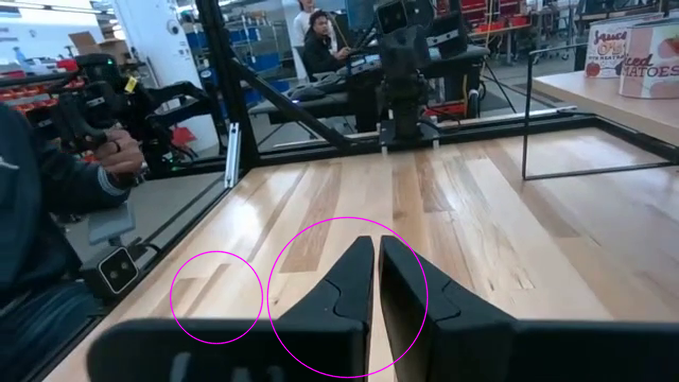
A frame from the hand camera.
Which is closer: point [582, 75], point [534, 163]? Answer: point [582, 75]
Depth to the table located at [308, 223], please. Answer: 0.505m
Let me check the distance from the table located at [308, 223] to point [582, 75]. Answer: 0.403m
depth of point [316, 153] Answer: 0.771m
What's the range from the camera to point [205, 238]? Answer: 0.514m
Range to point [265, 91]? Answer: 0.740m
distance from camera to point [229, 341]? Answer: 0.033m
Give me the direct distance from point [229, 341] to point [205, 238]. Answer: 0.524m
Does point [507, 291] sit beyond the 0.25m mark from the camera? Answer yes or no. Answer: yes
